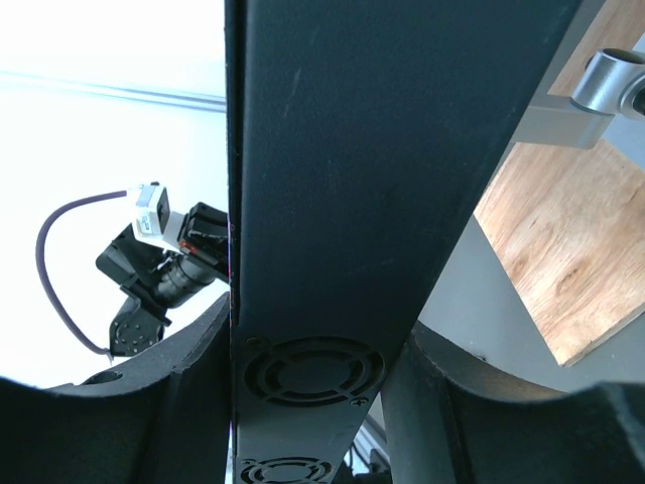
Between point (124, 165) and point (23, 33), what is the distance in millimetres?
307

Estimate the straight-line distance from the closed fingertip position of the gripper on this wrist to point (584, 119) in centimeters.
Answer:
25.4

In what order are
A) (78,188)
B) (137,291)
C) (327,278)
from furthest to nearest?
(78,188), (137,291), (327,278)

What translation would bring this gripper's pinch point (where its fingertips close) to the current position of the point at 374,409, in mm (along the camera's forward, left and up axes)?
(679, -113, -326)

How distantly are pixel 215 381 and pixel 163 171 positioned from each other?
0.939 metres

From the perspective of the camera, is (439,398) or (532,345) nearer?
(439,398)

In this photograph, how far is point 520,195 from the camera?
435 millimetres

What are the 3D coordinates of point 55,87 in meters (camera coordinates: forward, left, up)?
(0.865, 0.591, 0.350)

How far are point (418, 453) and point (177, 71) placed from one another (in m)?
0.956

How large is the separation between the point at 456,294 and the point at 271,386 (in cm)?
50.2

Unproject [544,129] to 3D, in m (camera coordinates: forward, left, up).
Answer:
(0.281, -0.160, 0.083)

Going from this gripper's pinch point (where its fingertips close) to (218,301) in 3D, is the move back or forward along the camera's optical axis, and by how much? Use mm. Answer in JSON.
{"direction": "back", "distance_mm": 20}

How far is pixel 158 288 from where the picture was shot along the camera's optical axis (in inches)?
19.62

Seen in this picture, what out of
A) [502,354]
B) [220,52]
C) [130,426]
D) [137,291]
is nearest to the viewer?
[130,426]

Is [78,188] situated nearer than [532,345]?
No

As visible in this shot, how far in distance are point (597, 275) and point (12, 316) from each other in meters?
1.077

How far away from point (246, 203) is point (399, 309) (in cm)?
4.3

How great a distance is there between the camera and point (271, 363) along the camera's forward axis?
98mm

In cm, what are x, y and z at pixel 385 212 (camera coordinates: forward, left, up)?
(6.7, -1.1, 0.6)

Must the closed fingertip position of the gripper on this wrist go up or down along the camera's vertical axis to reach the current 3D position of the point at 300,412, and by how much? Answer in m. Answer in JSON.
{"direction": "down", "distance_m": 0.031}

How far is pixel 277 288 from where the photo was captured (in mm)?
78

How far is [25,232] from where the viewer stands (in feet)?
2.848

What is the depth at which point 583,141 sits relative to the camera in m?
0.290

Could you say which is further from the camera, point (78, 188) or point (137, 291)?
point (78, 188)

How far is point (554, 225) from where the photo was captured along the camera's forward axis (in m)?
0.385

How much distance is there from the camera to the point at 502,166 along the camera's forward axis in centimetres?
47.0

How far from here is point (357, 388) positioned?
0.112m
